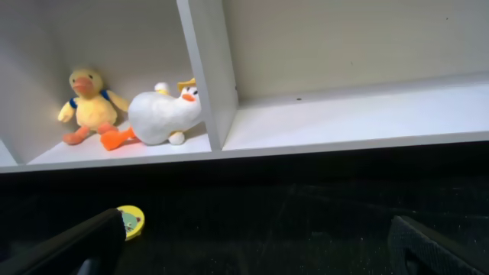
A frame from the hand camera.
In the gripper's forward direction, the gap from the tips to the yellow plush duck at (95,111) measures 32.0 centimeters.
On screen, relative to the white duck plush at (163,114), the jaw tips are lower.
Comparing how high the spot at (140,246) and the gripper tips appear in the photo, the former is lower.
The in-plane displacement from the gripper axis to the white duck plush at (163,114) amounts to 11.4 centimeters to the left and 5.9 centimeters down.
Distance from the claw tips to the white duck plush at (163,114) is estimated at 27.4 centimeters.
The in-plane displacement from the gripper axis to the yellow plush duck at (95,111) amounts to 25.9 centimeters to the left and 8.5 centimeters down.
